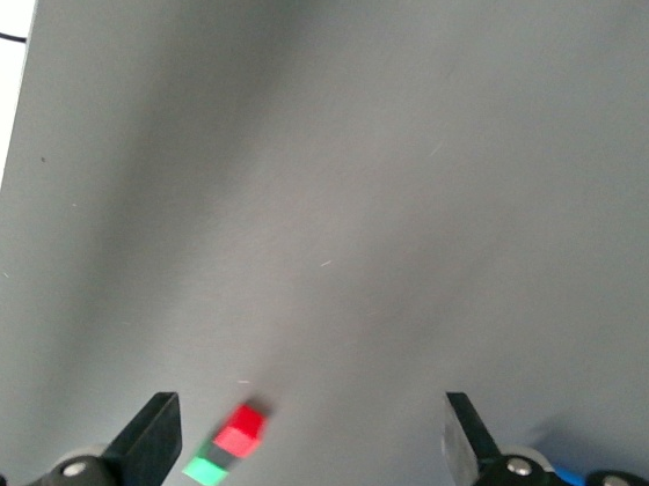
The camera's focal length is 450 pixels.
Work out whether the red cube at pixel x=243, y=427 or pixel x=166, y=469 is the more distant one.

Checking the red cube at pixel x=243, y=427 against pixel x=166, y=469, the farther from the camera turns out to be the red cube at pixel x=243, y=427.

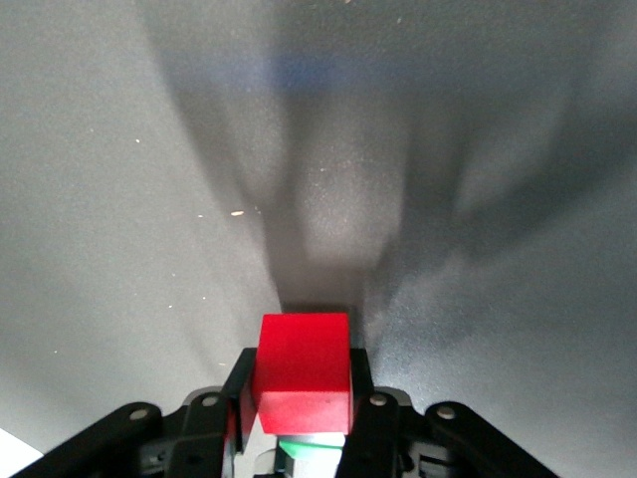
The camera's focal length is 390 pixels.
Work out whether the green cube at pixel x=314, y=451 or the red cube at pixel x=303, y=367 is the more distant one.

Checking the green cube at pixel x=314, y=451 against the red cube at pixel x=303, y=367, the farther from the camera turns out to be the green cube.

